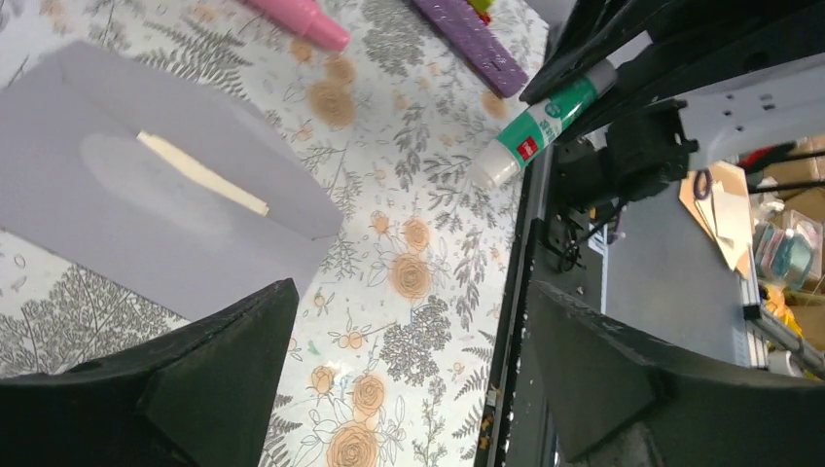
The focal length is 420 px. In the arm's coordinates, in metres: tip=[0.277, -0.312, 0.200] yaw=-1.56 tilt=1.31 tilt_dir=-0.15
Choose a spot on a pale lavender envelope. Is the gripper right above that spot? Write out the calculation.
Pale lavender envelope: pixel (98, 201)
Where the gripper would land: (274, 349)
Gap right in the image ≈ -0.122 m
Gap up in the image ≈ 0.080 m
Image right, in the arm's axes = (cos(yaw), sin(yaw)) = (cos(-1.56), sin(-1.56)) = (0.011, -1.000)
Image up, in the arm's axes = (-sin(yaw), cos(yaw)) = (1.000, 0.011)
Move = gap right × image right + gap up × image up = -0.122 × (0.011, -1.000) + 0.080 × (1.000, 0.011) = (0.079, 0.123) m
Goal = tip + move = (0.277, -0.312) + (0.079, 0.123) = (0.356, -0.189) m
Distance to move = √(0.079² + 0.123²) = 0.146 m
Lined up (within 0.02 m)? 0.146 ≥ 0.02, so no
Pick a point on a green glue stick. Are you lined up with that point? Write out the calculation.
Green glue stick: pixel (537, 126)
Where the gripper would land: (274, 349)
Gap right in the image ≈ 0.052 m
Gap up in the image ≈ 0.077 m
Image right, in the arm's axes = (cos(yaw), sin(yaw)) = (cos(-1.56), sin(-1.56)) = (0.011, -1.000)
Image up, in the arm's axes = (-sin(yaw), cos(yaw)) = (1.000, 0.011)
Move = gap right × image right + gap up × image up = 0.052 × (0.011, -1.000) + 0.077 × (1.000, 0.011) = (0.078, -0.051) m
Goal = tip + move = (0.277, -0.312) + (0.078, -0.051) = (0.355, -0.363) m
Distance to move = √(0.078² + (-0.051)²) = 0.093 m
Lined up (within 0.02 m)? 0.093 ≥ 0.02, so no
